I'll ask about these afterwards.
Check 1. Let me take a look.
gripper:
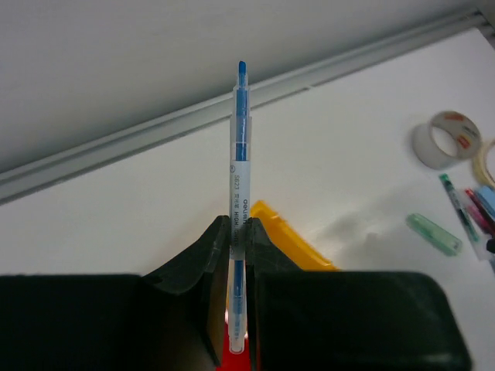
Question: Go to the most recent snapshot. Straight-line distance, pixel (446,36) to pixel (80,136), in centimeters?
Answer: 69.4cm

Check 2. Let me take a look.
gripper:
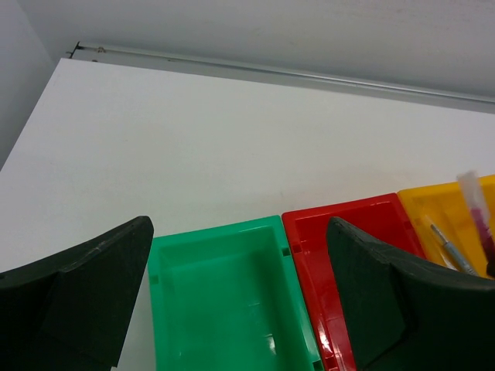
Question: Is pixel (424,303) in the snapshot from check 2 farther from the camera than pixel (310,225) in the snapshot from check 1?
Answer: No

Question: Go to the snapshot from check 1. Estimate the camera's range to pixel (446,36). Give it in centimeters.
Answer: 58.0cm

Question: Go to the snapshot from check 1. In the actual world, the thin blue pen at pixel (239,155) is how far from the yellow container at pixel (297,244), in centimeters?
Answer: 24.8cm

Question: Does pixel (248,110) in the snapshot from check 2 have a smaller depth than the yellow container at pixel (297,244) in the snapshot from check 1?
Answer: No

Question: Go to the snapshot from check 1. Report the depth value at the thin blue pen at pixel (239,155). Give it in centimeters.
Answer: 13.8cm

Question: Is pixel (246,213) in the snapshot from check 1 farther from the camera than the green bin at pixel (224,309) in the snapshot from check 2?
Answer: No

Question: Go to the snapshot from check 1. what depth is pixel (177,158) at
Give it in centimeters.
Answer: 46.1cm

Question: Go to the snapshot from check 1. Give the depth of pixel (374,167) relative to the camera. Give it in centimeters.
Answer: 47.9cm

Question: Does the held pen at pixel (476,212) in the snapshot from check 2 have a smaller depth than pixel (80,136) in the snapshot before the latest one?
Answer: Yes

